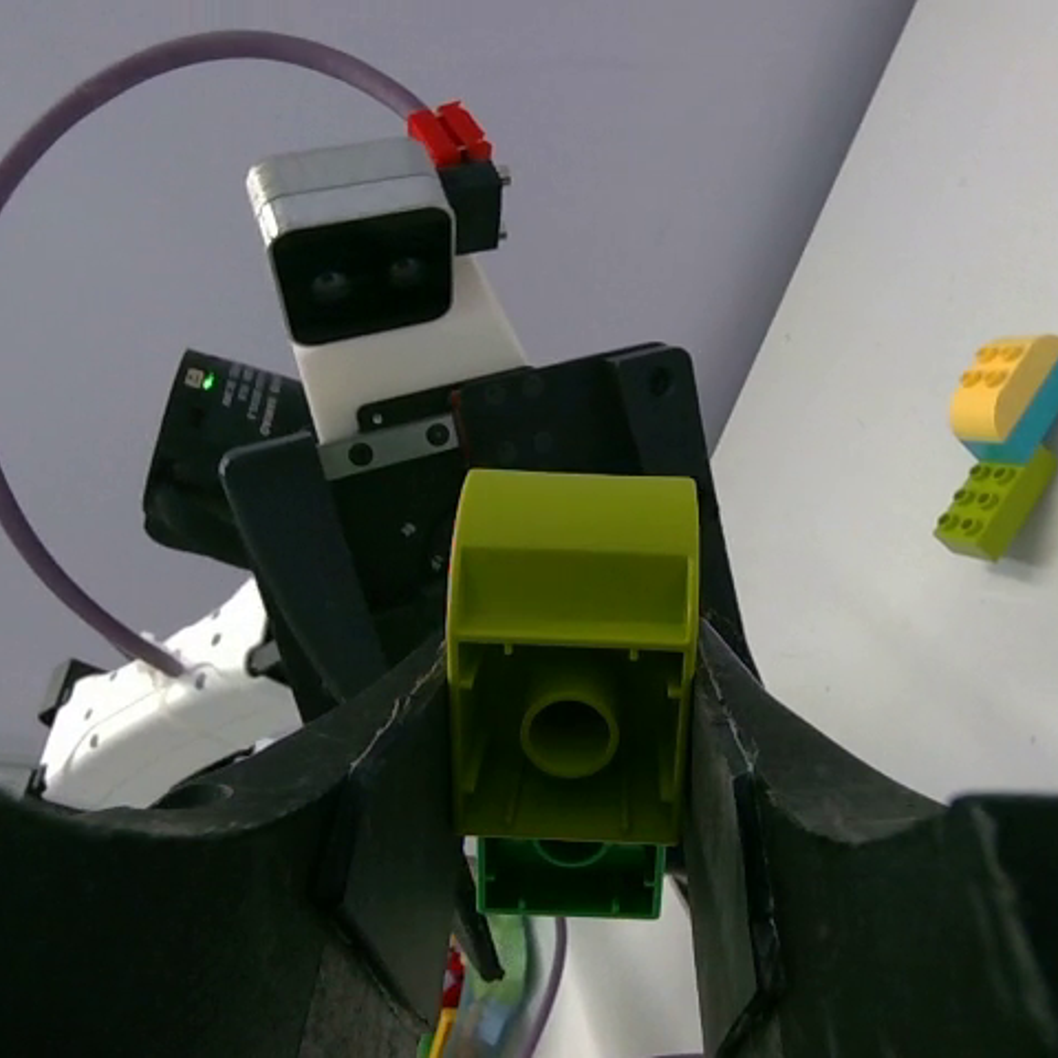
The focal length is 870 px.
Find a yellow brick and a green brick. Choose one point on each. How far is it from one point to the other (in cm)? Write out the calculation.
Yellow brick: at (1006, 373), depth ~ 43.1 cm
Green brick: at (997, 497), depth ~ 44.0 cm
Difference in the image plane ~ 6.2 cm
Depth difference = 44.0 - 43.1 = 0.9 cm
Distance = sqrt(difference in the image plane**2 + depth difference**2) = sqrt(6.2**2 + 0.9**2) = 6.3 cm
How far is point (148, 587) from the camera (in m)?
0.729
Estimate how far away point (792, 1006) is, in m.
0.062
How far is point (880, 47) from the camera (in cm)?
71.4
